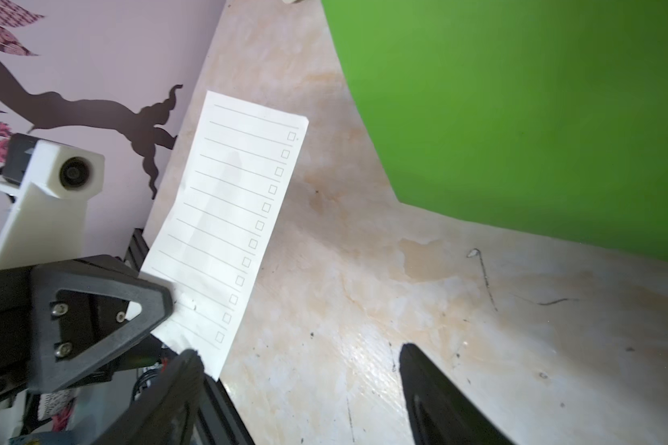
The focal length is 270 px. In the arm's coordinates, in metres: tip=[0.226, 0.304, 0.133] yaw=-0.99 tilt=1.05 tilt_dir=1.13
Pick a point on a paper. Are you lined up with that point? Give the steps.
Paper: pixel (208, 248)
Where the gripper would land if lowered vertically: (428, 346)
Error right in the image ≈ -0.077 m
Error up in the image ≈ 0.050 m
Image right, in the arm's axes = (cos(yaw), sin(yaw)) = (cos(-0.99), sin(-0.99)) = (0.549, -0.836)
Image up, in the arm's axes = (-sin(yaw), cos(yaw)) = (0.836, 0.549)
Move = error right × image right + error up × image up = -0.077 × (0.549, -0.836) + 0.050 × (0.836, 0.549) = (0.000, 0.092) m
New position = tip + move = (0.226, 0.304) + (0.000, 0.092) = (0.226, 0.396) m
Length of the move = √(0.000² + 0.092²) = 0.092 m
Lined up (within 0.02 m)? 0.092 ≥ 0.02, so no
